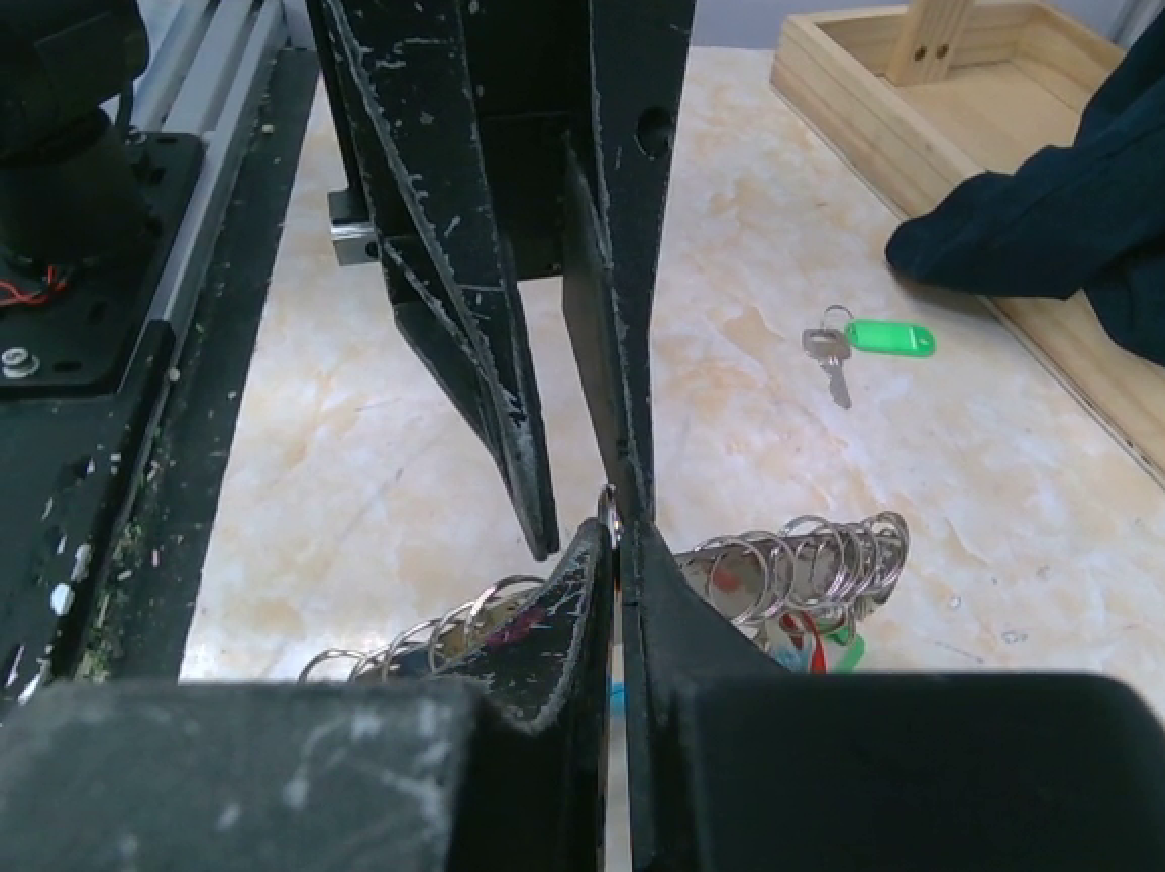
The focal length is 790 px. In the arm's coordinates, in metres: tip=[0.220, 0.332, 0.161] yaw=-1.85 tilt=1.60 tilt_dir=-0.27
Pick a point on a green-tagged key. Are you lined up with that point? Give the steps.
Green-tagged key: pixel (869, 334)
Spot straight below the gripper: (571, 791)
Gap right in the image ≈ 0.142 m
Gap up in the image ≈ 0.231 m
Image right, in the arm's axes = (cos(yaw), sin(yaw)) = (cos(-1.85), sin(-1.85)) = (-0.276, -0.961)
Image up, in the arm's axes = (-sin(yaw), cos(yaw)) = (0.961, -0.276)
Move = gap right × image right + gap up × image up = 0.142 × (-0.276, -0.961) + 0.231 × (0.961, -0.276) = (0.183, -0.200) m
New position = tip + move = (0.220, 0.332) + (0.183, -0.200) = (0.403, 0.132) m
Length of the move = √(0.183² + (-0.200)²) = 0.271 m
Lined up (within 0.02 m)? 0.271 ≥ 0.02, so no
